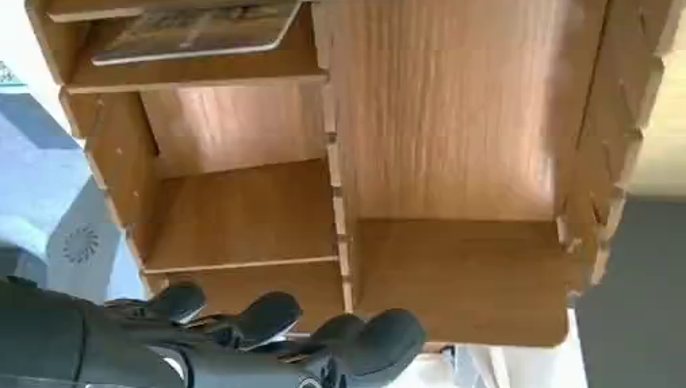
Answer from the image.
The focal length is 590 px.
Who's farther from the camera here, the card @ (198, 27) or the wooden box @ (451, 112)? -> The wooden box
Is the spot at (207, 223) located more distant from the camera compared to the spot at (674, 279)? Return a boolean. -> False
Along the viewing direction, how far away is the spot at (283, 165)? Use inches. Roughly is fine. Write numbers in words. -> Eleven inches
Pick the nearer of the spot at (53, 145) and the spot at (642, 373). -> The spot at (642, 373)
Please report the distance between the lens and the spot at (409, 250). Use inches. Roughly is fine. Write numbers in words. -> Eleven inches
